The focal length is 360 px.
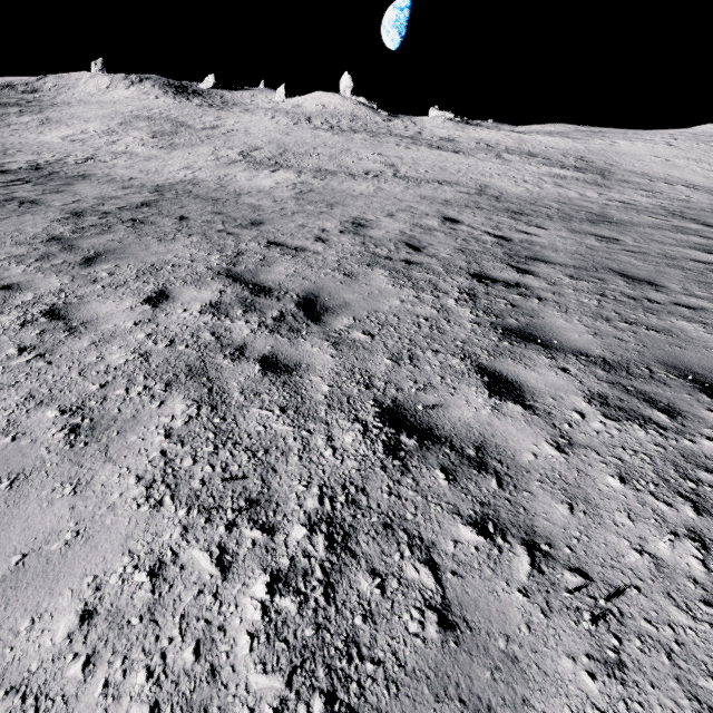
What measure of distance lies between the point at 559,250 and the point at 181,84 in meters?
81.6

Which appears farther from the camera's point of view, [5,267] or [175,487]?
[5,267]

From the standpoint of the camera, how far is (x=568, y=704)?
1.27 metres

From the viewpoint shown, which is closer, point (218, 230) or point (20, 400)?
point (20, 400)

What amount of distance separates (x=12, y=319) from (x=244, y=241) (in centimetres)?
427

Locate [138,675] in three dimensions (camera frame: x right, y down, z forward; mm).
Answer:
(-801, 1173, 1311)

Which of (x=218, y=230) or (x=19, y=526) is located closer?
(x=19, y=526)

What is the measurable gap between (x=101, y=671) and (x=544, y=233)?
11.3 m

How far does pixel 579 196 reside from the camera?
1636 cm

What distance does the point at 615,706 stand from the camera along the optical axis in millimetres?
1271

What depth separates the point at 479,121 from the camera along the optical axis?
53.2 meters

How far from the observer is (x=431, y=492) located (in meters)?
2.05

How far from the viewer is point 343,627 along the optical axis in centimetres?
145

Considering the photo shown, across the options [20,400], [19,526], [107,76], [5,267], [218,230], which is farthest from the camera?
[107,76]

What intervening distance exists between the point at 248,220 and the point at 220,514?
29.5 feet

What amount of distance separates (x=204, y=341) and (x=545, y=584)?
3267 mm

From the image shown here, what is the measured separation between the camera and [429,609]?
152 cm

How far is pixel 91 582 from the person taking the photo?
5.18 feet

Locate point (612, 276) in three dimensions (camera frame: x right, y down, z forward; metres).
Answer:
(4.52, -1.41, 6.30)

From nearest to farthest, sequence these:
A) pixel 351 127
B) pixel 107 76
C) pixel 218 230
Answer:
pixel 218 230 → pixel 351 127 → pixel 107 76

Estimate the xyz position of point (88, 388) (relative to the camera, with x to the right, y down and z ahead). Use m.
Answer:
(-2.11, 0.25, 2.81)

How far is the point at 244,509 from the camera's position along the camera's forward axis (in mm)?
1913

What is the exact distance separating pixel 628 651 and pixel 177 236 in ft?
27.9
